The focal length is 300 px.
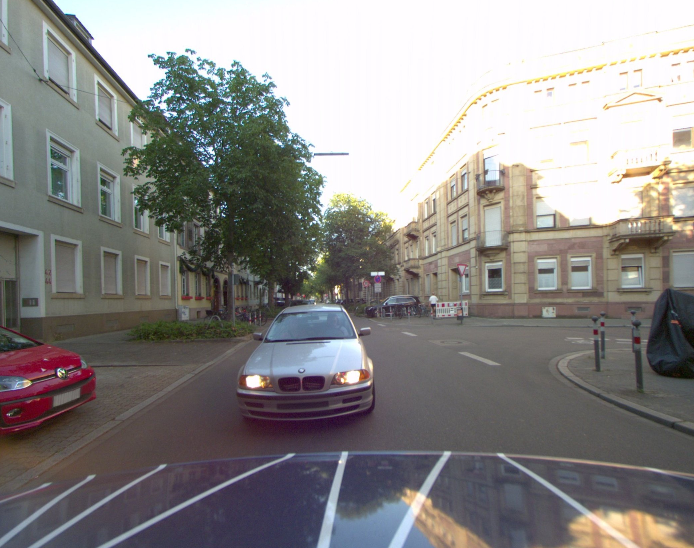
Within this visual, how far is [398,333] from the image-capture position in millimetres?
13749

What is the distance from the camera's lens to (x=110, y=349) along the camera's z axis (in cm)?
1011

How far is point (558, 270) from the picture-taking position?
1750 centimetres

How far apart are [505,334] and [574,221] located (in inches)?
383

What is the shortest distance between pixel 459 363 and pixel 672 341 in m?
3.68

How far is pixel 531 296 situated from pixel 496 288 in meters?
1.93

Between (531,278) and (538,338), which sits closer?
(538,338)

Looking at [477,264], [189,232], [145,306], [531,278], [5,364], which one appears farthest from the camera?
[189,232]

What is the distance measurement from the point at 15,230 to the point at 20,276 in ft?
5.39

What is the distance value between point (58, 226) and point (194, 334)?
6225mm

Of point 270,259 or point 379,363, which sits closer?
point 379,363

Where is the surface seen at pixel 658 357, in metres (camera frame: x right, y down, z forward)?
(5.66, 1.52, 5.39)

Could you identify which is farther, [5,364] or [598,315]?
[598,315]

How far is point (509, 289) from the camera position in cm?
1804

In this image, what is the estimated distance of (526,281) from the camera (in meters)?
17.7

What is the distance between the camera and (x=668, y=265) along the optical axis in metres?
16.0

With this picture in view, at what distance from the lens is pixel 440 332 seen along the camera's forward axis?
13.6m

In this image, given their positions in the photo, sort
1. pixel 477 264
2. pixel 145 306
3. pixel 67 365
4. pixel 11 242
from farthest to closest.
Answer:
1. pixel 477 264
2. pixel 145 306
3. pixel 11 242
4. pixel 67 365

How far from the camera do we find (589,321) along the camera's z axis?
53.5ft

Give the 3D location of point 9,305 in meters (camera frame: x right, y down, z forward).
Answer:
(-11.00, 1.05, 9.79)

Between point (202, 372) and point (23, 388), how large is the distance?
399cm

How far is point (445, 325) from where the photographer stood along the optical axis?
662 inches

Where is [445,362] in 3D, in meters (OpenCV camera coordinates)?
(2.42, 2.18, 7.28)
